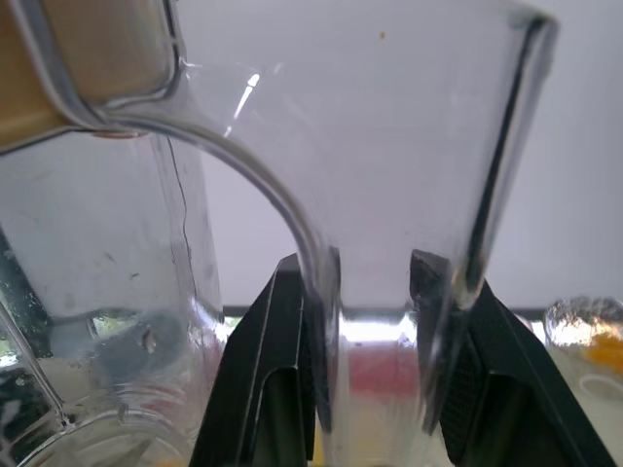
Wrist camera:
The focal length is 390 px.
distant one of the point at (479,375), the point at (604,342) - the point at (604,342)
the point at (217,384) depth estimate - 6.0 centimetres
depth reading for the point at (485,344) - 6.2 centimetres
